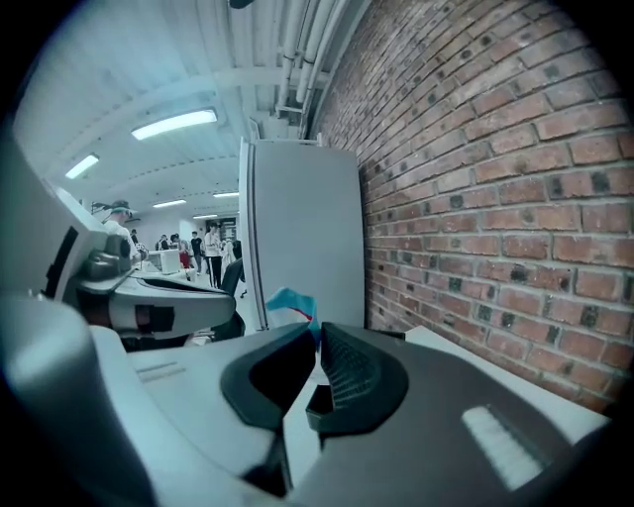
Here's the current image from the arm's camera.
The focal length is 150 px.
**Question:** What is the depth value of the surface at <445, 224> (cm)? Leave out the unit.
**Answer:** 35.6

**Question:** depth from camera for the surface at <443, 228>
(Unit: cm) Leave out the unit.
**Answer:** 36.4

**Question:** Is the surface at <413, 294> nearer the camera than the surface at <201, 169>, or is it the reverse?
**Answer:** surface at <413, 294>

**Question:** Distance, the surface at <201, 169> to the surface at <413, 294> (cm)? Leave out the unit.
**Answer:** 404.6

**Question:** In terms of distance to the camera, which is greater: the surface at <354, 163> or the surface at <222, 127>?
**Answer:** surface at <222, 127>

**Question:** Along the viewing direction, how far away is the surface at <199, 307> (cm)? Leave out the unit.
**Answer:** 8.9

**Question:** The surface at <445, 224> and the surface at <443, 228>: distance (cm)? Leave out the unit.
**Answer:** 1.3

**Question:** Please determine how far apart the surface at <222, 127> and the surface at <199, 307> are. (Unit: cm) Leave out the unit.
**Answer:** 216.6

